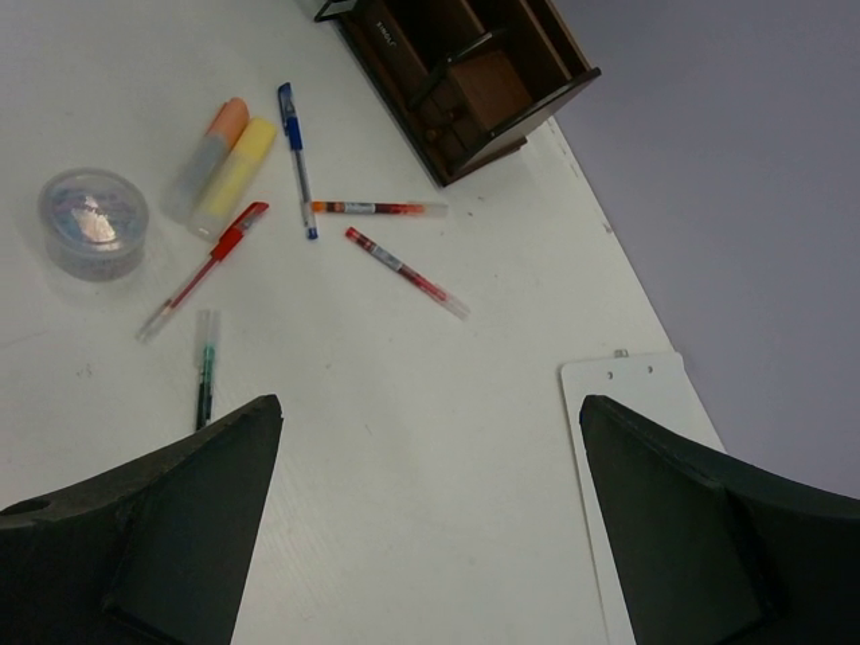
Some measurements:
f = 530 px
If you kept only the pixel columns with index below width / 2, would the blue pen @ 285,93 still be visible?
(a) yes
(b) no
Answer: a
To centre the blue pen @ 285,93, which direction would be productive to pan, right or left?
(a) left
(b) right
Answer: a
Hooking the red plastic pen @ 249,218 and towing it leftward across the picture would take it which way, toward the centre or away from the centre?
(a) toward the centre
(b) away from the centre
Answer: b
